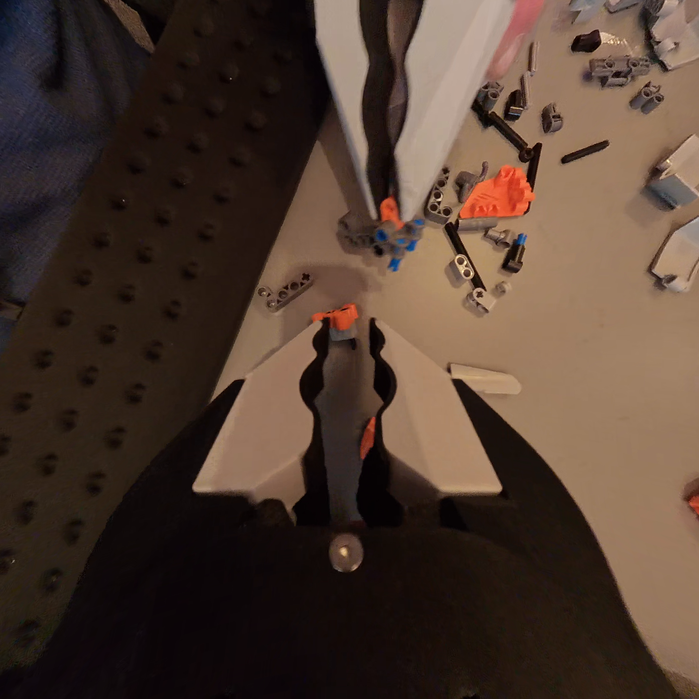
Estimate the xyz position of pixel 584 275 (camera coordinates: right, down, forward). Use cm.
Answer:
(14.3, -4.5, 17.9)

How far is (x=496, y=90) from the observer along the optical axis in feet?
0.594

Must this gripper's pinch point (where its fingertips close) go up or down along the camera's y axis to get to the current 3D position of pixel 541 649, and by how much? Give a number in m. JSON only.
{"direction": "down", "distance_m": 0.056}

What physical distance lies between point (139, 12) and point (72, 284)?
0.447 m

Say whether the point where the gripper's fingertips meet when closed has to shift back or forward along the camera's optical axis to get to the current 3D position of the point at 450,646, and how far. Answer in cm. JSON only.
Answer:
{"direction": "back", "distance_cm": 11.3}

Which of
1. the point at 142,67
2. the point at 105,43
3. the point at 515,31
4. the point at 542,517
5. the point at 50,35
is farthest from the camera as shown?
the point at 142,67

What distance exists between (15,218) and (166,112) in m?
0.095

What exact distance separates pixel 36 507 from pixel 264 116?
0.724 feet

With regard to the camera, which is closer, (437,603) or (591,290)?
(437,603)

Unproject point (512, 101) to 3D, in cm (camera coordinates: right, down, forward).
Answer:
(10.3, -15.6, 18.4)

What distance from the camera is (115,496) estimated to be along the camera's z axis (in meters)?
0.135

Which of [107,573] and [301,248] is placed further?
[301,248]

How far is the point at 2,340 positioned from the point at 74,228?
7.8 cm

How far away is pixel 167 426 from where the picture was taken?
14.3 centimetres

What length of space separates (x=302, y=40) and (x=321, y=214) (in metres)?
0.095

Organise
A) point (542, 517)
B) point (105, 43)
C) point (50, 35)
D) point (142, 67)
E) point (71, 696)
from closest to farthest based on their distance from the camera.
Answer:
point (71, 696)
point (542, 517)
point (50, 35)
point (105, 43)
point (142, 67)

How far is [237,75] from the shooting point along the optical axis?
16.0 cm

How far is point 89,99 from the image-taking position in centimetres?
16.2

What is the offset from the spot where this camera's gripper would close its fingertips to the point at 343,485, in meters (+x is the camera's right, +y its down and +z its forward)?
(-0.004, 0.089, 0.007)

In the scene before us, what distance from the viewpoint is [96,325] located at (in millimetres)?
143

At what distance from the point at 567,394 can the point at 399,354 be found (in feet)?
0.421

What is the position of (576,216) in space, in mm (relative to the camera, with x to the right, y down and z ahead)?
(142, -83, 183)

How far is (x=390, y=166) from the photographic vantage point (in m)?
0.121

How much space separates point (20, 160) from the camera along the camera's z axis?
14.4cm

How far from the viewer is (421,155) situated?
0.341ft

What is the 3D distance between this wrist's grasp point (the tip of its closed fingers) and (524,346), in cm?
10.5
